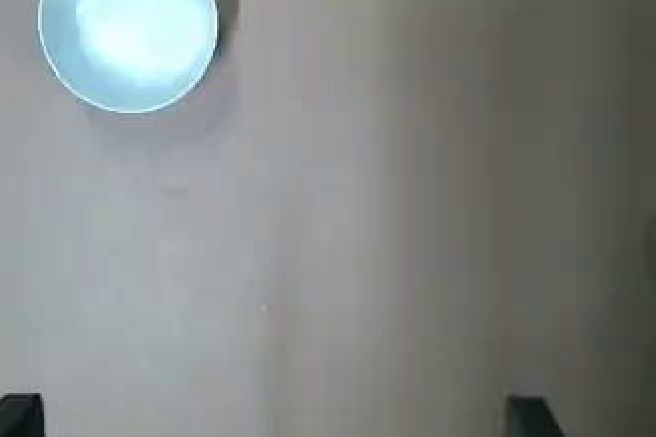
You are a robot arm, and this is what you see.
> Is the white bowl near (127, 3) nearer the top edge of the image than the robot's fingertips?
Yes
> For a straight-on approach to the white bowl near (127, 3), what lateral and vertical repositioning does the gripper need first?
Left 136 millimeters, up 106 millimeters
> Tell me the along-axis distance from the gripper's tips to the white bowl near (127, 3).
413 millimeters
